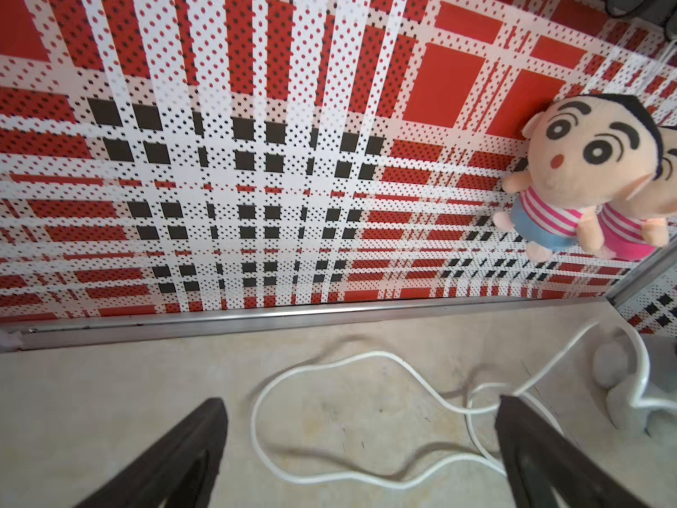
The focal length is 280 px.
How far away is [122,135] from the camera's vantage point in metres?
0.276

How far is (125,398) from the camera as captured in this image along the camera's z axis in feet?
1.182

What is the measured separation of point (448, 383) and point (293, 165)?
378 millimetres

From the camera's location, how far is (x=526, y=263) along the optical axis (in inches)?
22.90

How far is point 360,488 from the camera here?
1.094 ft

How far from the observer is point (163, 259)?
39.3 cm

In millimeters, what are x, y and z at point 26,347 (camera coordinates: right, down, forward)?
(-384, 108, 386)

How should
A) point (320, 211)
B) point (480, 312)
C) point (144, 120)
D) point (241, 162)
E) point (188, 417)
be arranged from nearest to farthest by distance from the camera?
point (188, 417)
point (144, 120)
point (241, 162)
point (320, 211)
point (480, 312)

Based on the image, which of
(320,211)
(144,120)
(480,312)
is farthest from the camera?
(480,312)

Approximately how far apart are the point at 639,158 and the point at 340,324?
0.410 meters

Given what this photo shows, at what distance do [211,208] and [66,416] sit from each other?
265 mm

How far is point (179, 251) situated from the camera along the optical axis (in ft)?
1.278

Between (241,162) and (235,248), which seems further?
(235,248)

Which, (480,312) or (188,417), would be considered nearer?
(188,417)

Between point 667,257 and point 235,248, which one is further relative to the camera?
point 667,257

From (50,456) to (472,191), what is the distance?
22.65 inches

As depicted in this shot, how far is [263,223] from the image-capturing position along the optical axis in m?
0.384

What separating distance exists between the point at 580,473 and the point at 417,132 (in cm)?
32.3

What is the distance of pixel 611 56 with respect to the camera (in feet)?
0.962

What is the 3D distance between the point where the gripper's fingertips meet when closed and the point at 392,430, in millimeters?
339

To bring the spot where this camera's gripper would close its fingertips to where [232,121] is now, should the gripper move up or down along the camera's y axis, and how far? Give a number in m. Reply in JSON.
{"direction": "up", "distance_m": 0.170}

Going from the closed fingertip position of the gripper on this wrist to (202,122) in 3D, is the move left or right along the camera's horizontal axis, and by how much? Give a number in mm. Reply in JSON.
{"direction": "left", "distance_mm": 135}

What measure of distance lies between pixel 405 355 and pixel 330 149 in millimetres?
320

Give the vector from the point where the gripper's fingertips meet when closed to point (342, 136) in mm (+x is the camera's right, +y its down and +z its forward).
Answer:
(-3, -171, 219)

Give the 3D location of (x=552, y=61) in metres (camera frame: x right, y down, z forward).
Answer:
(0.232, -0.195, 0.289)

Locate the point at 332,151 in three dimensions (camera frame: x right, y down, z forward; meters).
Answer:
(-0.006, -0.109, 0.327)

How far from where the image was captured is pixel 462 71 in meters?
0.284
